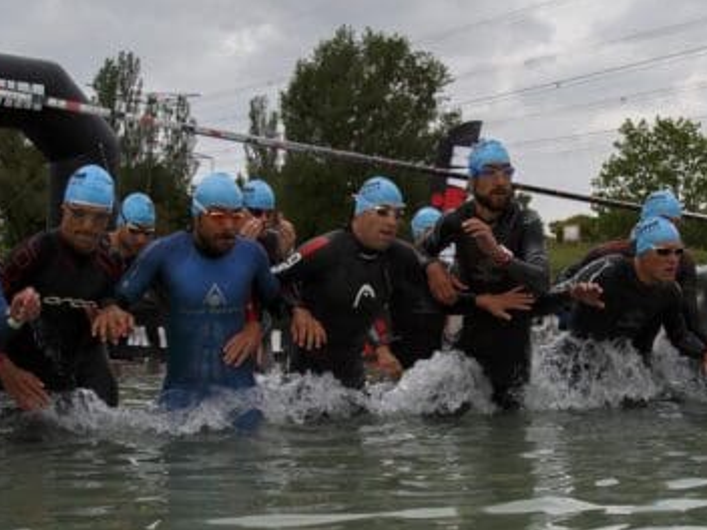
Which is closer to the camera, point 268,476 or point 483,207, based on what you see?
point 268,476

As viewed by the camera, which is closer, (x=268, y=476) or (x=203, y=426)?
(x=268, y=476)

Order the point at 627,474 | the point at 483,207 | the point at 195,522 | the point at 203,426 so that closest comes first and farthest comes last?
the point at 195,522
the point at 627,474
the point at 203,426
the point at 483,207

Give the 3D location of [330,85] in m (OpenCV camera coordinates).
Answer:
(-1.08, -8.73, 61.98)

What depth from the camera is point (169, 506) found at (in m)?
4.76

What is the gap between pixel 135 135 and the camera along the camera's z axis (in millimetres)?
63469

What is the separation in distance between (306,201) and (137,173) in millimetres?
8942

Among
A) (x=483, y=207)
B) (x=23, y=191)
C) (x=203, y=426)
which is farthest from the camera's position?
(x=23, y=191)

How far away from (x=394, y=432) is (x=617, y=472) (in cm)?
214

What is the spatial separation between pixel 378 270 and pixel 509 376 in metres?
1.30

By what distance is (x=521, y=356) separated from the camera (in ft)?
29.6

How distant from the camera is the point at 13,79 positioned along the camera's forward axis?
15967mm

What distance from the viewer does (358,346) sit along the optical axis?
27.8 ft

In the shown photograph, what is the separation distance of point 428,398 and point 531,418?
850 mm

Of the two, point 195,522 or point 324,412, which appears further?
point 324,412

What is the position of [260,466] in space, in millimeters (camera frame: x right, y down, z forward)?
(-428, 936, 5923)

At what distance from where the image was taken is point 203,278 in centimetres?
772

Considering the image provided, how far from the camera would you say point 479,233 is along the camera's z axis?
8267 mm

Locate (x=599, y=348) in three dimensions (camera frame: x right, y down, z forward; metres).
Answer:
(1.84, 0.63, 9.33)

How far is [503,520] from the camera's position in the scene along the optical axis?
4.34 m

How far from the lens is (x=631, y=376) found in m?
9.42

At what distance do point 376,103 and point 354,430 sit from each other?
5513cm

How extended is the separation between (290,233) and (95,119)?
597 cm
